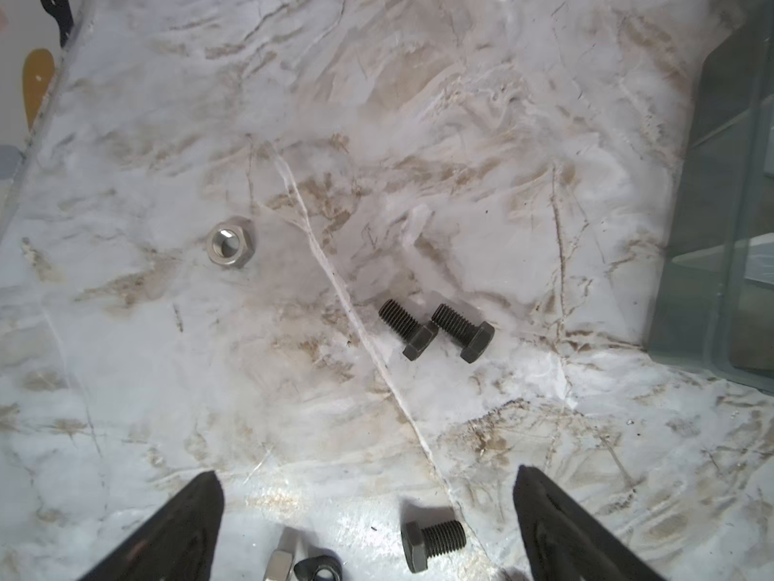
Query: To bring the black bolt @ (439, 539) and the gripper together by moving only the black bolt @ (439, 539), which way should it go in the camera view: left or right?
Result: Left.
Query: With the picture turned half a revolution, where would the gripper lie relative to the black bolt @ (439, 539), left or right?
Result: Right.
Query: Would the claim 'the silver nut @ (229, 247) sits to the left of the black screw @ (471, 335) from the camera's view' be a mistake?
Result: No.
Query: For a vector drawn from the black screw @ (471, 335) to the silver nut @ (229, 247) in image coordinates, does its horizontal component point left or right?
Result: Left.
